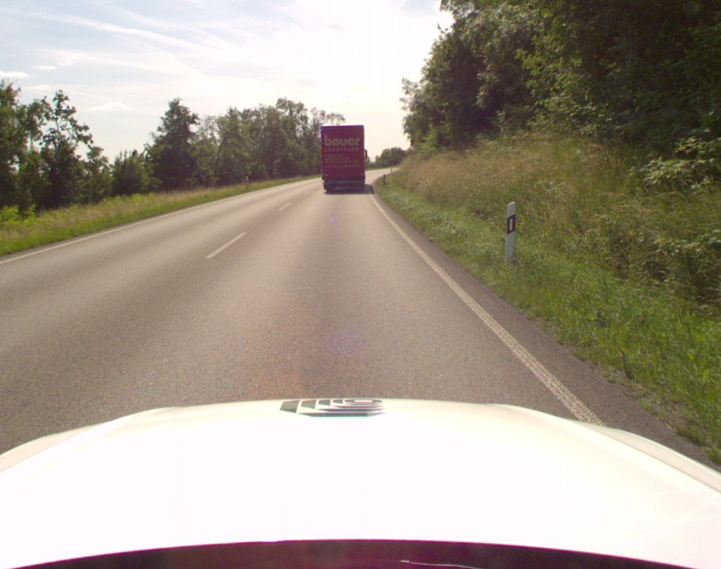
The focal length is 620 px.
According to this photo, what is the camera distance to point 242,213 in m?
21.2

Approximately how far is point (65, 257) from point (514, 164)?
41.6 ft

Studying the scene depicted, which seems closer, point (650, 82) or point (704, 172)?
point (704, 172)

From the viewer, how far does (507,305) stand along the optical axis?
22.8ft

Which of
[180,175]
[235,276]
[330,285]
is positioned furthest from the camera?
[180,175]

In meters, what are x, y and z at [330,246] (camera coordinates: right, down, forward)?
(-0.62, -0.75, 12.06)

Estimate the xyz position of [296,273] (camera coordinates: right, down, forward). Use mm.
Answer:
(-950, -178, 9021)

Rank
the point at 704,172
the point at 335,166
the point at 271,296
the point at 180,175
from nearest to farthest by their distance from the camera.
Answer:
the point at 271,296 → the point at 704,172 → the point at 335,166 → the point at 180,175

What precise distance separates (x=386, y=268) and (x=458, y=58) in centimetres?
2391

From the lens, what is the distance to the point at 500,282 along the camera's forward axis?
322 inches

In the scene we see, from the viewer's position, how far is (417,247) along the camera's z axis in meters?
11.8

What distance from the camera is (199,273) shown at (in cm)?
915

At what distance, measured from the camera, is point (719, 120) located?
10198 millimetres

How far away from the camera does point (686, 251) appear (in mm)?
7447

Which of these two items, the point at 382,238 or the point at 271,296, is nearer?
the point at 271,296

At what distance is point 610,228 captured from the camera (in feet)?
32.3

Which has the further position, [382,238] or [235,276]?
[382,238]

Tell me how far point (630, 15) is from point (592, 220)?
5769 mm

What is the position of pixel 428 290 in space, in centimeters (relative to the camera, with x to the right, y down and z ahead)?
(80, 4, 788)

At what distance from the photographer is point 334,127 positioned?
115ft

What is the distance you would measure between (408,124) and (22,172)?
1363 inches

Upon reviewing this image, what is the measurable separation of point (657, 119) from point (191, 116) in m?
69.9

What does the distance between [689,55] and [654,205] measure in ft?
17.1
